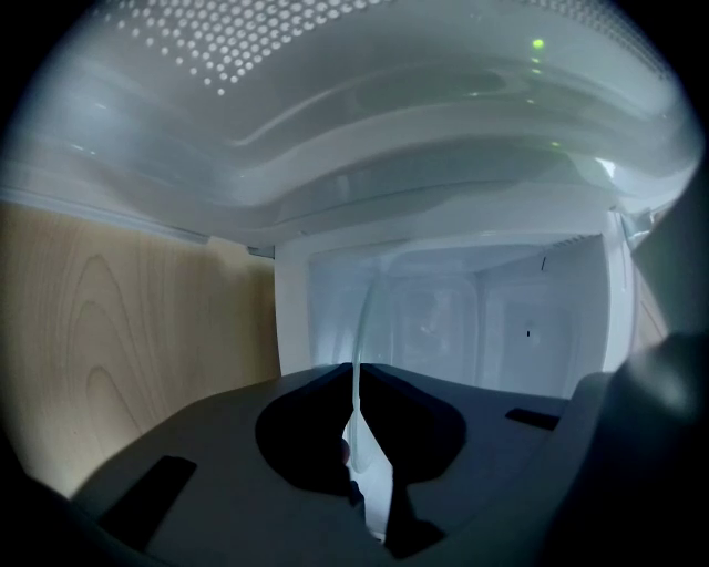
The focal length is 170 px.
In this image, which is closer: the surface at (222, 350) or the surface at (261, 372)? Answer in JSON.
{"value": "surface at (222, 350)"}
Give the depth of the surface at (218, 339) relative to the camera. (Unit: inches) Answer in JSON.
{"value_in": 3.5}
distance from camera to the surface at (242, 369) in inches? Answer in JSON.
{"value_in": 3.9}
Depth estimate for the surface at (244, 378), please. (Unit: inches) Answer in JSON.
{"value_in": 3.9}
What's the as-the-crow-flies distance from the surface at (222, 350) to the surface at (244, 378) in inches? Answer in JSON.
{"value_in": 1.1}
From where this photo was taken, how far away is the surface at (249, 271) in inches? Answer in JSON.
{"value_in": 4.5}
What is the depth value of the surface at (233, 357) in inches? Answer in JSON.
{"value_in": 3.8}
Measure the straight-line distance from the surface at (242, 369) to the surface at (249, 271). (Unit: inches) Answer in JSON.
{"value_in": 2.8}
